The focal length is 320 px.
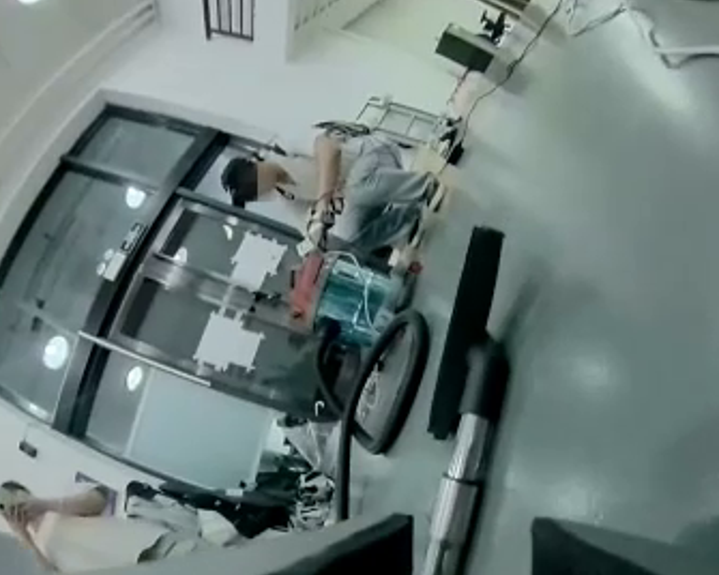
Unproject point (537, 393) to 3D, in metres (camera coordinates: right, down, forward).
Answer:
(0.155, 0.092, 0.247)

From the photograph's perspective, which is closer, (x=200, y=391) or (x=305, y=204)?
(x=305, y=204)

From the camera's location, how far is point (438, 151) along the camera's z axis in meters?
3.219

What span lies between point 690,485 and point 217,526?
2.825m

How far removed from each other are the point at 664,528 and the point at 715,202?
7.92 inches

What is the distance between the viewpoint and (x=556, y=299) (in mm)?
276

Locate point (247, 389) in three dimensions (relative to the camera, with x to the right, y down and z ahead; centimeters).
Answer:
(-110.1, 92.4, 309.8)

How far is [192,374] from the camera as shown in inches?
122.35

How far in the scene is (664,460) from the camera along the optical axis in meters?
0.100

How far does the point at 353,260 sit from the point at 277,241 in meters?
2.539

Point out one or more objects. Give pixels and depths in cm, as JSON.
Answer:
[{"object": "wand", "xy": [466, 451], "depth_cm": 28.8}]

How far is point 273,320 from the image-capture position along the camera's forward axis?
3374 mm

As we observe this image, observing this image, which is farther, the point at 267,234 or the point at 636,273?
the point at 267,234

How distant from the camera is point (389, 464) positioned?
676 millimetres

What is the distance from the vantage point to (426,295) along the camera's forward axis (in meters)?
1.011

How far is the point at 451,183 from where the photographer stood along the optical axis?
5.180ft

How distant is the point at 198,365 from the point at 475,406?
3359mm

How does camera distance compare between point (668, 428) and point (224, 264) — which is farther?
point (224, 264)
